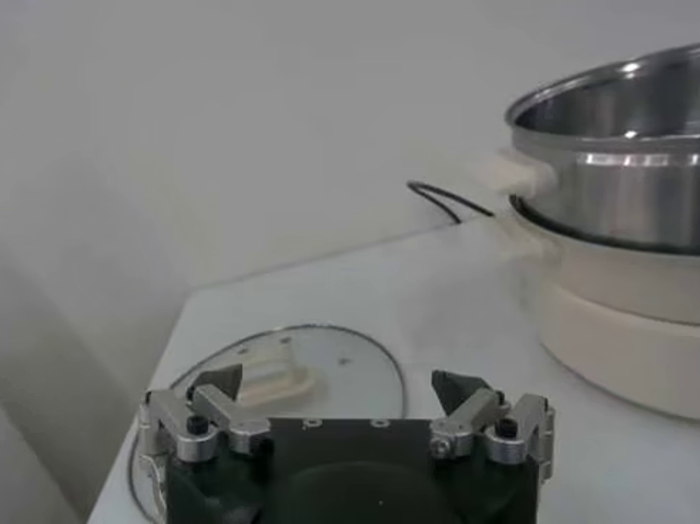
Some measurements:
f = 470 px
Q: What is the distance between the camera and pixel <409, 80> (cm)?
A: 65.6 centimeters
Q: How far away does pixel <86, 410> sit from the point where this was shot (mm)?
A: 867 millimeters
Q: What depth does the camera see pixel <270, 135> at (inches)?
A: 26.5 inches
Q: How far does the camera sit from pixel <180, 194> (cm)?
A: 69.9 centimeters
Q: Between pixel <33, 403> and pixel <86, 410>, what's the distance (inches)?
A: 3.9 inches
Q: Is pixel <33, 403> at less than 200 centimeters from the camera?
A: Yes
